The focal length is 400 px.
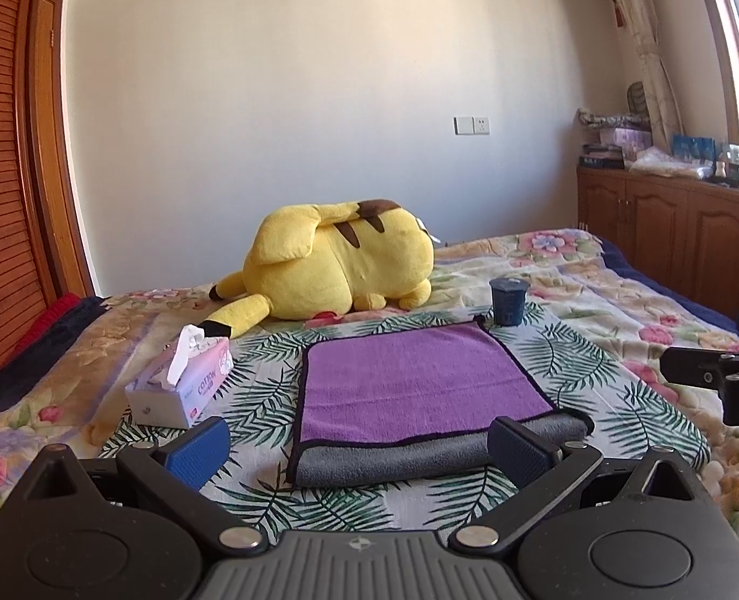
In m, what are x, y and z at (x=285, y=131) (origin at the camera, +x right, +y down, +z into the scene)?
(-0.357, -0.734, 1.602)

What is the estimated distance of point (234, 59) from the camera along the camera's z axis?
4.776 ft

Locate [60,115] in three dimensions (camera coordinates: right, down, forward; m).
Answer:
(-1.446, -0.908, 1.319)

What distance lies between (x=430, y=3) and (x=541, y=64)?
61.6 centimetres

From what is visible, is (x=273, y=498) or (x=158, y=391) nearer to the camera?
(x=273, y=498)

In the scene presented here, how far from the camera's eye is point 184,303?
904mm

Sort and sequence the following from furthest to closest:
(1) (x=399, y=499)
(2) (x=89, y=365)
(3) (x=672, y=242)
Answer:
(3) (x=672, y=242) → (2) (x=89, y=365) → (1) (x=399, y=499)

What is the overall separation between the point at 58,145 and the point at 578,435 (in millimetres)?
2110

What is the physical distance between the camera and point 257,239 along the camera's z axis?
2.371ft

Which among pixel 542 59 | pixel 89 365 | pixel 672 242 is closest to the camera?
pixel 89 365

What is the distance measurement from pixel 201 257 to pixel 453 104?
1348mm

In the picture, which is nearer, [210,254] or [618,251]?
[618,251]

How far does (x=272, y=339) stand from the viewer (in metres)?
0.654

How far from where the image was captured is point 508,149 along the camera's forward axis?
1738 millimetres

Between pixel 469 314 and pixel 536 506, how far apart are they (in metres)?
0.633

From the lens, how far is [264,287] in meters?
0.734

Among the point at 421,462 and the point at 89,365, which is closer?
the point at 421,462

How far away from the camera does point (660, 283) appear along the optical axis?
1325mm

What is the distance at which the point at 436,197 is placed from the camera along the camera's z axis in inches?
70.06

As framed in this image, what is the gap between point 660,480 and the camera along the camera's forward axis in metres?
0.073

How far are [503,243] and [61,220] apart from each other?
1.818 m

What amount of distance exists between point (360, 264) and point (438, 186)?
1.138 m

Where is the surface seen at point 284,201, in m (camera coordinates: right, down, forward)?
(-0.369, -0.435, 1.705)
